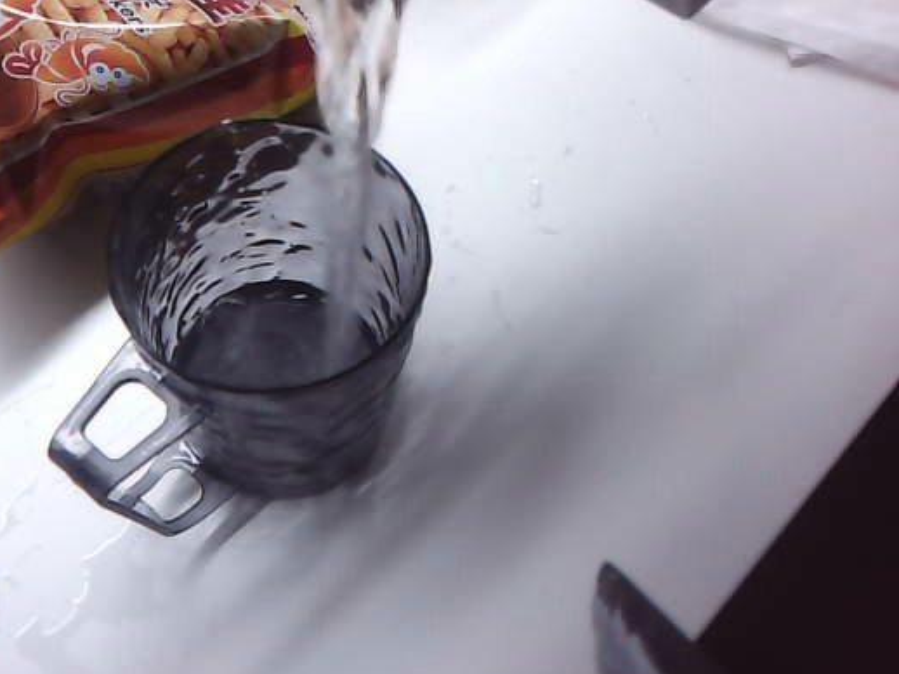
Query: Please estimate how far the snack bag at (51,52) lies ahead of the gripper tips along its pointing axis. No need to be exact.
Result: roughly 7 inches
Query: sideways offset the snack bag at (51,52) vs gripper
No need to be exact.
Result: left by 4 inches
